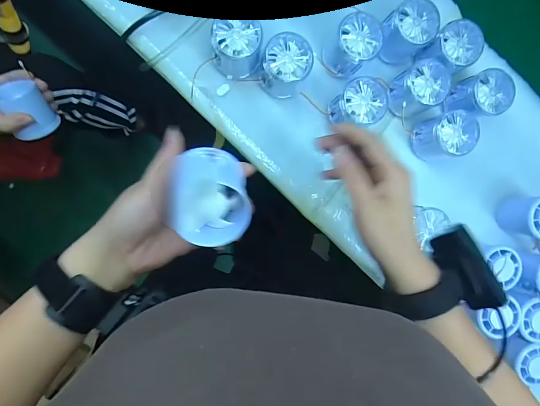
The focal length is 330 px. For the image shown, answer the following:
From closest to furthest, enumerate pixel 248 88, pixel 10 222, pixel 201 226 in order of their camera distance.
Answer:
pixel 201 226
pixel 248 88
pixel 10 222

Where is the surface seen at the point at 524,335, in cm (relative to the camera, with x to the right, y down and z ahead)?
(32.0, 16.7, 41.0)

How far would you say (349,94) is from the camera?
0.38m

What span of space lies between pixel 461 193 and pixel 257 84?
0.33m

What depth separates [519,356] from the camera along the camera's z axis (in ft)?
1.35

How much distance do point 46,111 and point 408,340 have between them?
482 mm

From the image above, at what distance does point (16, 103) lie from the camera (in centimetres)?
40.0

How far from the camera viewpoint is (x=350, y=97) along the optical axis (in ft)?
1.25

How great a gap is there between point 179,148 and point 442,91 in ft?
1.06

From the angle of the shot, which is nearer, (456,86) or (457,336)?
(457,336)

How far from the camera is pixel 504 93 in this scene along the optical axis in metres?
0.40

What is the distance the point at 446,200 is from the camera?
472 mm

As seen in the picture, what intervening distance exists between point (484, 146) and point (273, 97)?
0.985 ft

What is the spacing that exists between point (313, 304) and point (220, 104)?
30.6cm

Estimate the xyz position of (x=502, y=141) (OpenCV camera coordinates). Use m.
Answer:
(0.321, -0.085, 0.450)

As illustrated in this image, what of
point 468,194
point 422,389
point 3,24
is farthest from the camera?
point 468,194

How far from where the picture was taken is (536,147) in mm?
454

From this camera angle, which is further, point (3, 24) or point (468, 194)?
point (468, 194)

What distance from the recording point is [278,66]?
14.46 inches

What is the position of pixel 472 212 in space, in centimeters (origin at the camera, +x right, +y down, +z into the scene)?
(29.0, 1.4, 46.6)

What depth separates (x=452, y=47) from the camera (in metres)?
0.39

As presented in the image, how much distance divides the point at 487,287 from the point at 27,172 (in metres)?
1.13

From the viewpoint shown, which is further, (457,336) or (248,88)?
(248,88)
